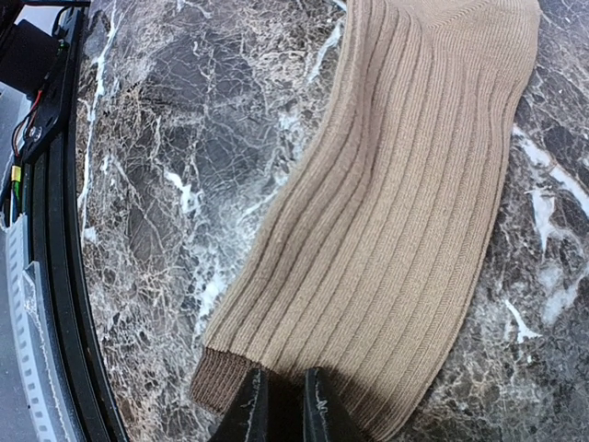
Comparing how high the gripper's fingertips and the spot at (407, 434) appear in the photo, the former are higher.
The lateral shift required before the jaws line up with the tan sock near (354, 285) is 2.1 cm to the right.
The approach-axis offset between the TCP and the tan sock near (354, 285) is 1.7 cm.
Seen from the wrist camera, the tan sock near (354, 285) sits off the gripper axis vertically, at 2.7 cm up.
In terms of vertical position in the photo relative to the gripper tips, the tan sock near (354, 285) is further up.
